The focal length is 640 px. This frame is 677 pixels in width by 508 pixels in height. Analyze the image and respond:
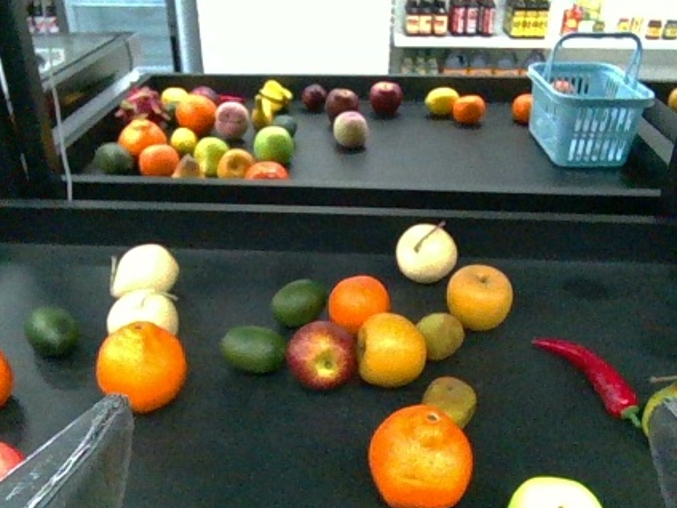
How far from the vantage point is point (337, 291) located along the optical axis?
0.837 metres

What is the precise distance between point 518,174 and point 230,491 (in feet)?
3.410

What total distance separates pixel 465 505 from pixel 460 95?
5.171ft

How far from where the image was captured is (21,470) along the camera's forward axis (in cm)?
7.6

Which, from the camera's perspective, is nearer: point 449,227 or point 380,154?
point 449,227

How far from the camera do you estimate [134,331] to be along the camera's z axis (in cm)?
69.3

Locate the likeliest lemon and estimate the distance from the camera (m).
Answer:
(441, 101), 1.836 m

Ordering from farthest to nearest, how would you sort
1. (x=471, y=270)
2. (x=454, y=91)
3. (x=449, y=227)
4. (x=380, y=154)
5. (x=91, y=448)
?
(x=454, y=91), (x=380, y=154), (x=449, y=227), (x=471, y=270), (x=91, y=448)

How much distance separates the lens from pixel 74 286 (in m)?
0.941

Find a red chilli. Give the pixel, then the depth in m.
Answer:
(591,373), 0.759 m

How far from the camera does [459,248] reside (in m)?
1.043

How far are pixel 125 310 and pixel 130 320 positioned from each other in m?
0.022

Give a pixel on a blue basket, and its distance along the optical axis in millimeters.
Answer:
(591, 111), 1398 millimeters

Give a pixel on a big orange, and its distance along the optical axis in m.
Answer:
(419,457), 0.556 m

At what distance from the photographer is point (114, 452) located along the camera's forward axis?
0.301ft

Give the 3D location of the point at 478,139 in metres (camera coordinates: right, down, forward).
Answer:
(0.356, -0.290, 1.633)

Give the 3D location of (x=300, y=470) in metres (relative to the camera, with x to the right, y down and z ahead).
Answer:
(-0.038, 0.220, 0.637)

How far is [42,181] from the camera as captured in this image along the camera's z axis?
1.057 m

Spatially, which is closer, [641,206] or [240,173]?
[641,206]

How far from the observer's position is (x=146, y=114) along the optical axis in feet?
5.261

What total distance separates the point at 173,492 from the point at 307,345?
21.2 centimetres
